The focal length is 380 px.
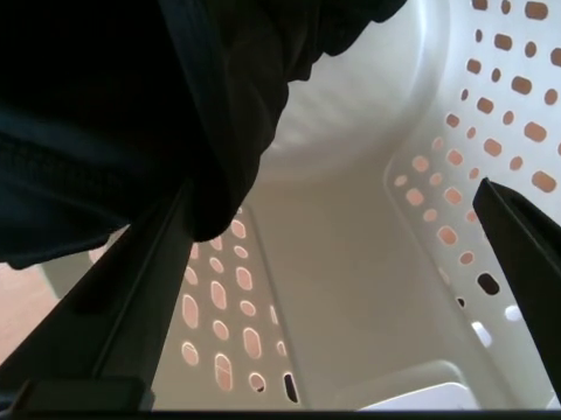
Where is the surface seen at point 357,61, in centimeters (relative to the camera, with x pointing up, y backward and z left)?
(16.4, -41.1, -8.5)

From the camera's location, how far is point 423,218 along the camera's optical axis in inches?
16.28

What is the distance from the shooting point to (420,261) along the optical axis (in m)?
0.394

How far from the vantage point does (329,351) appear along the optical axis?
0.321 metres

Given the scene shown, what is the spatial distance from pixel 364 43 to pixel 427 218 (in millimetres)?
204

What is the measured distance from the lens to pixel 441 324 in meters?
0.350

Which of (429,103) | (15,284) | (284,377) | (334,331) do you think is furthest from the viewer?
(15,284)

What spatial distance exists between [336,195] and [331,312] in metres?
0.152

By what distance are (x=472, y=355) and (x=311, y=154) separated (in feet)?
0.907

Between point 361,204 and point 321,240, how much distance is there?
73 mm

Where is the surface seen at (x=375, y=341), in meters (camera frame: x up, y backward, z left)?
(-0.120, -0.339, -0.087)

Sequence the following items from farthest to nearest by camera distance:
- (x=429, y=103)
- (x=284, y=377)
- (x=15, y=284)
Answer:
(x=15, y=284) → (x=429, y=103) → (x=284, y=377)

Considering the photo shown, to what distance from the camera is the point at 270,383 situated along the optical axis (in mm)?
270

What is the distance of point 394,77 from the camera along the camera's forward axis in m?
0.431

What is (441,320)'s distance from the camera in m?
0.353

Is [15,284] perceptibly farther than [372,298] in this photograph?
Yes

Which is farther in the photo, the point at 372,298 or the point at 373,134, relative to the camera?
the point at 373,134

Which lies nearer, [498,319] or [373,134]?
[498,319]

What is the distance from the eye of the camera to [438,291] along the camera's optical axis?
0.371m

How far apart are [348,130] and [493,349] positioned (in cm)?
28.2

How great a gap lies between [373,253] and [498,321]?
13.5 cm

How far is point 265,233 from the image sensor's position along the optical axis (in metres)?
0.395

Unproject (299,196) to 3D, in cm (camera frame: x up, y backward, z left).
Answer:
(1.6, -44.6, -2.3)
